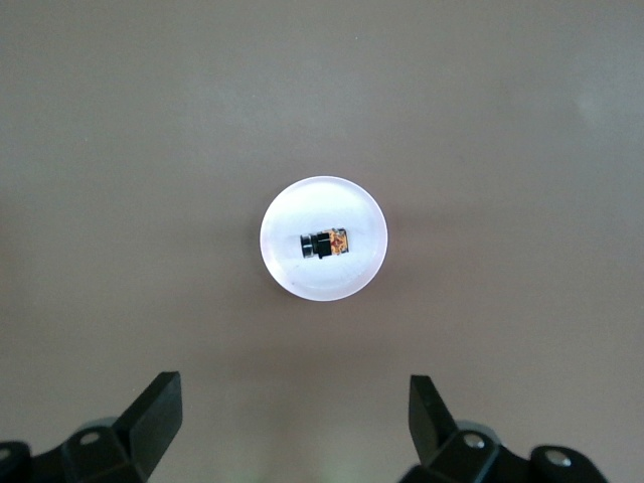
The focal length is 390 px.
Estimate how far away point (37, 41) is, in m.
0.51
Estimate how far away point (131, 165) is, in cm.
54.7
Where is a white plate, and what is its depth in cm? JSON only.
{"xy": [320, 203], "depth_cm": 56.6}
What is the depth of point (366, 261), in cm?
58.4
